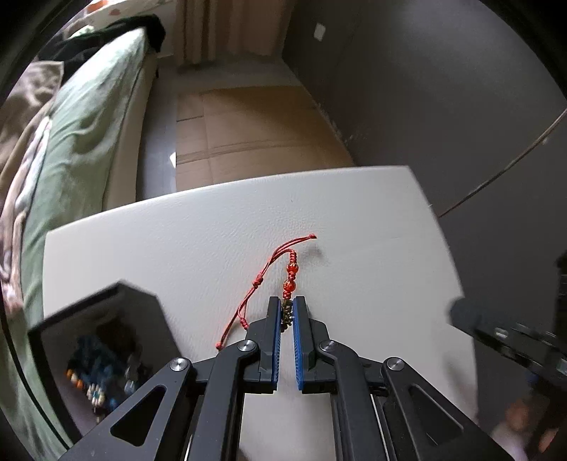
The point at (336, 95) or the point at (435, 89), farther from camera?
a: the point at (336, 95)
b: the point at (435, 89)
a: the point at (336, 95)
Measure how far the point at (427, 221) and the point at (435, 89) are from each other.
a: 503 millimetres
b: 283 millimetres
a: 503 millimetres
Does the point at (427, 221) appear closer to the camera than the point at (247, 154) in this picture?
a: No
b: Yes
b: Yes
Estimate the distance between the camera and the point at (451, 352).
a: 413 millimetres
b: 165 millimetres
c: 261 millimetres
b: 165 millimetres
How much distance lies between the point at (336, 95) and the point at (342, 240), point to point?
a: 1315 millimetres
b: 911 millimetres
b: 911 millimetres
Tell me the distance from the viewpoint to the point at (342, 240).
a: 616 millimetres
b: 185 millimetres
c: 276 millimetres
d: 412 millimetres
b: 185 millimetres
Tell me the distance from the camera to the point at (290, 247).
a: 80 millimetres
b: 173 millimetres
b: 173 millimetres
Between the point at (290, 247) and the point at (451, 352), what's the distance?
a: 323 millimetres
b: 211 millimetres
b: 211 millimetres
